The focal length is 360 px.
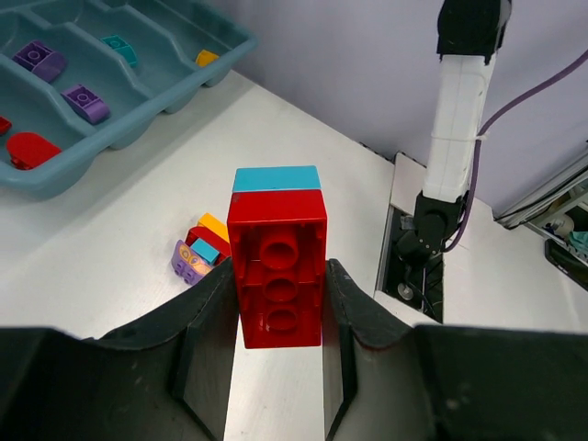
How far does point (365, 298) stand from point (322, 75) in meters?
0.726

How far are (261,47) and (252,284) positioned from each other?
28.58 inches

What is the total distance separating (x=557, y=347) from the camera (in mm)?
33

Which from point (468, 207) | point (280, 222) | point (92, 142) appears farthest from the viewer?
point (468, 207)

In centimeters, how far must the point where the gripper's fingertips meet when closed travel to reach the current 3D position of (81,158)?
31.9

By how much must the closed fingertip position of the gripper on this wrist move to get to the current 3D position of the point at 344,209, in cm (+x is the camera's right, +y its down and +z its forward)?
(10.0, -4.7, 48.3)

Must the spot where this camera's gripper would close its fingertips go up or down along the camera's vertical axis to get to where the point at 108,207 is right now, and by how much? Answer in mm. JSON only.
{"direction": "up", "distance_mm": 41}

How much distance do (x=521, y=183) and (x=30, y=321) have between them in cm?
89.1

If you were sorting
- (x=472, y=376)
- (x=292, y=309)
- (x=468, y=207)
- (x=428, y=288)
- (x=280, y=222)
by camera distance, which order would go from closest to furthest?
(x=472, y=376) → (x=280, y=222) → (x=292, y=309) → (x=468, y=207) → (x=428, y=288)

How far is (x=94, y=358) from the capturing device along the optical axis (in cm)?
4.4

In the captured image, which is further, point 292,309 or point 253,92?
point 253,92

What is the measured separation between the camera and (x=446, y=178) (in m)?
0.486

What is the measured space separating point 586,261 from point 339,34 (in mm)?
812

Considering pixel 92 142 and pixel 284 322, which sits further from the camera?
pixel 92 142

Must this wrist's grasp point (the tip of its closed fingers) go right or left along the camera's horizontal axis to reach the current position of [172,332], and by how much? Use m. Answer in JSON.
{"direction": "left", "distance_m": 0.019}

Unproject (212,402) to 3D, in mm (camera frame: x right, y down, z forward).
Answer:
(-21, 47, 95)

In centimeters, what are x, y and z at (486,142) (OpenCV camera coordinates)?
(40.9, -17.3, 74.1)

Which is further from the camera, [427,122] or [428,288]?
[427,122]

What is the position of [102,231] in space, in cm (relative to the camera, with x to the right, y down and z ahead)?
(-22.6, 0.7, 42.9)

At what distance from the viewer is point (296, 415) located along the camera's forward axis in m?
0.399

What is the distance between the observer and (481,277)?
0.686 meters

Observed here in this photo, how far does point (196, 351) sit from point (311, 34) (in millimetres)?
737

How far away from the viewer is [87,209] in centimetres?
43.8

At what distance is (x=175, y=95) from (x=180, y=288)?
25.9 centimetres

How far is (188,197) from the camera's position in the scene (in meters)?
0.511

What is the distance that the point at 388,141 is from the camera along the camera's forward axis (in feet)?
2.650

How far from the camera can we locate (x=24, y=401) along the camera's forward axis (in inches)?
1.32
